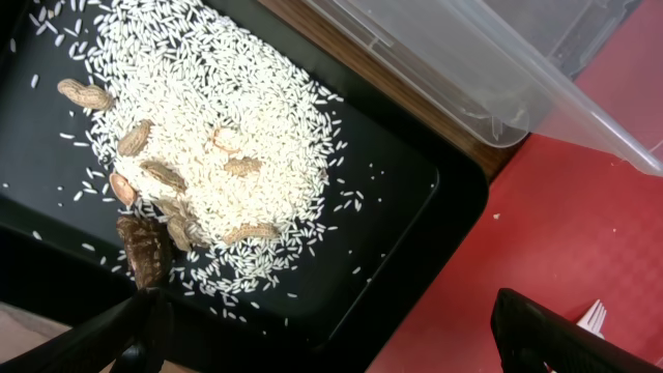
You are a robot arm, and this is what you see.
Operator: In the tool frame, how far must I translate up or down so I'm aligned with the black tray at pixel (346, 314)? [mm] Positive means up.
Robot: -117
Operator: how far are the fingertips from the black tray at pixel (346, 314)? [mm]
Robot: 159
